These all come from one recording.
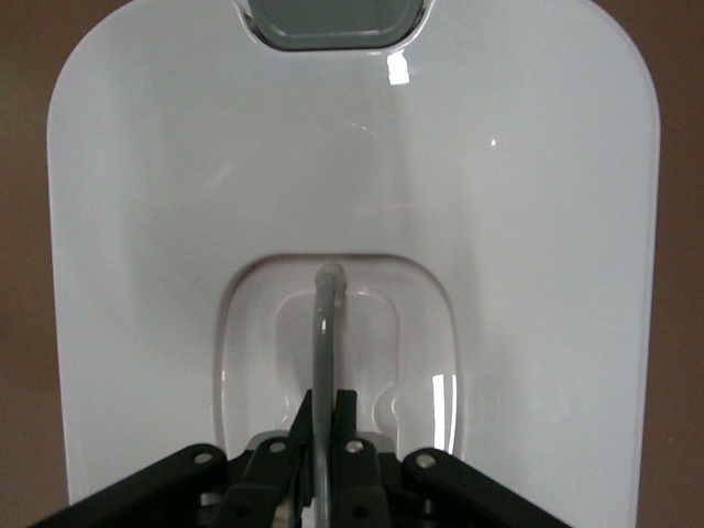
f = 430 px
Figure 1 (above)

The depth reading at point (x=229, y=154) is sixteen centimetres.
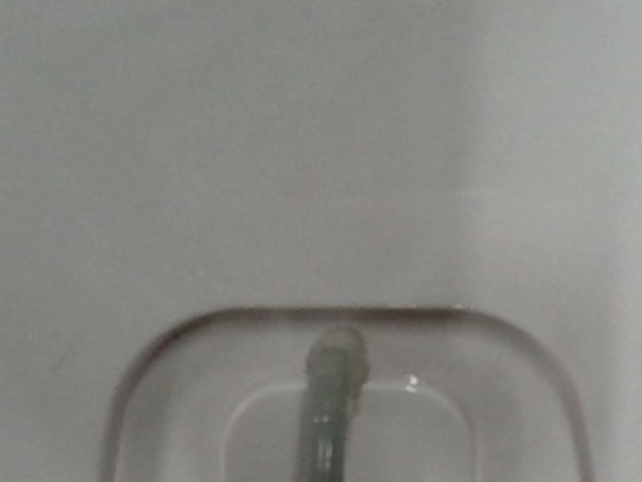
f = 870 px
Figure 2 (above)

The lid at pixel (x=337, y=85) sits sixteen centimetres from the camera.
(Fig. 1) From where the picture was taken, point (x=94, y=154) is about sixteen centimetres away.
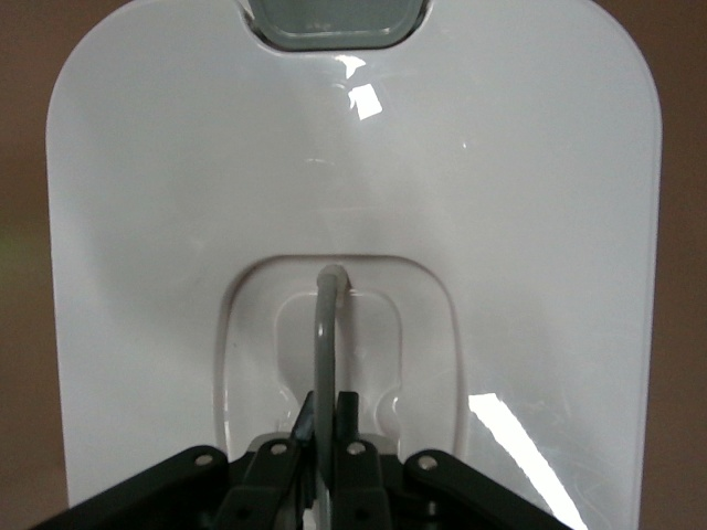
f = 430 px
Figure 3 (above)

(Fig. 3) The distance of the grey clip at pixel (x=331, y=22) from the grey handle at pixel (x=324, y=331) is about eleven centimetres.
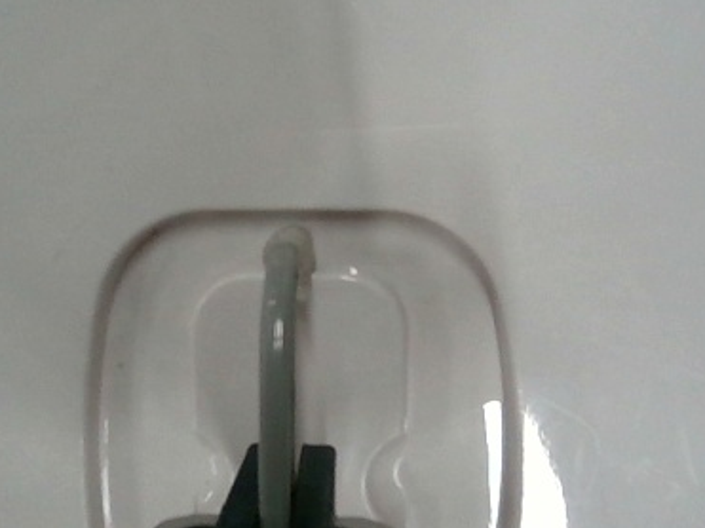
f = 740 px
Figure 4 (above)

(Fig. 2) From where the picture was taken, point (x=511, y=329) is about sixteen centimetres away.
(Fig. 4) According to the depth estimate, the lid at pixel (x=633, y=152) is fifteen centimetres from the camera.
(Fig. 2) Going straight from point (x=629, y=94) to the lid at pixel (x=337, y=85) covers five centimetres.
